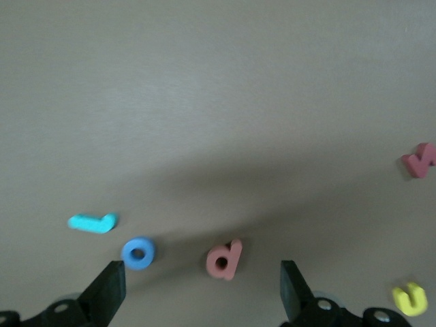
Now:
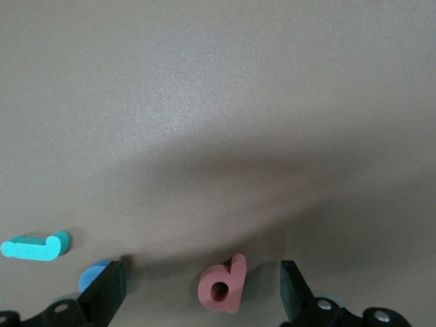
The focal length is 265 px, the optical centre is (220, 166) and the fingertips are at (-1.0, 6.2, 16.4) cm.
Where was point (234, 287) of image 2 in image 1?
[231, 261]
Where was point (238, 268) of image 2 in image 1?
[236, 248]
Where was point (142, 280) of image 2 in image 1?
[166, 252]
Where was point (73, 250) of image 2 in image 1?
[120, 226]
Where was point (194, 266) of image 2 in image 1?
[204, 244]
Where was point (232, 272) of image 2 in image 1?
[231, 250]
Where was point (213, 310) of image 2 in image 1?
[215, 277]
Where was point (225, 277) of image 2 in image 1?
[226, 254]
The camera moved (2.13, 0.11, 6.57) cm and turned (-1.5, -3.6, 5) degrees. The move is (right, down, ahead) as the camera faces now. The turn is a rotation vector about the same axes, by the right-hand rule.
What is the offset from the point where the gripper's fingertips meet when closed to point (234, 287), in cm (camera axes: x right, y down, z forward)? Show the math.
Match in image 1: (231, 261)
Lens distortion: small
Without the rotation = (231, 261) rotated by (1.5, 3.6, -5) degrees = (255, 252)
Disparity in y = 252 - 287 = -35 px
Pixels from centre = 252 - 166 = 86 px
Depth = (focal length * move down - pixels from centre * move ahead) / disparity = (265 * 0.11 - 86 * 6.57) / (-35) = (29.15 - 565.02) / (-35) = -535.87 / (-35) = 15.3 cm
Right of the camera = (x - centre x) * depth / focal length = (234 - 220) * 15.3 / 265 = 0.8 cm
Down from the camera = (y - centre y) * depth / focal length = (287 - 166) * 15.3 / 265 = 7.0 cm
From the fingertips = (right, down, depth) - fingertips = (0.8, 7.0, 15.3) - (-1.0, 6.2, 16.4) = (1.8, 0.8, -1.1) cm
If I closed now, would that point be between the fingertips? yes
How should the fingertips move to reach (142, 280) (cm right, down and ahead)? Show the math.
Match in image 1: (166, 252)
Lens distortion: small
Without the rotation = (166, 252) rotated by (1.5, 3.6, -5) degrees = (191, 247)
Disparity in x = 191 - 142 = 49 px
Pixels from centre = 191 - 220 = -29 px
Depth = (focal length * move right - pixels from centre * move ahead) / disparity = (265 * 2.13 - (-29) * 6.57) / 49 = (564.45 - (-190.53)) / 49 = 754.98 / 49 = 15.4 cm
Right of the camera = (x - centre x) * depth / focal length = (142 - 220) * 15.4 / 265 = -4.5 cm
Down from the camera = (y - centre y) * depth / focal length = (280 - 166) * 15.4 / 265 = 6.6 cm
From the fingertips = (right, down, depth) - fingertips = (-4.5, 6.6, 15.4) - (-1.0, 6.2, 16.4) = (-3.5, 0.4, -1.0) cm
If I closed now, would that point be between the fingertips? maybe
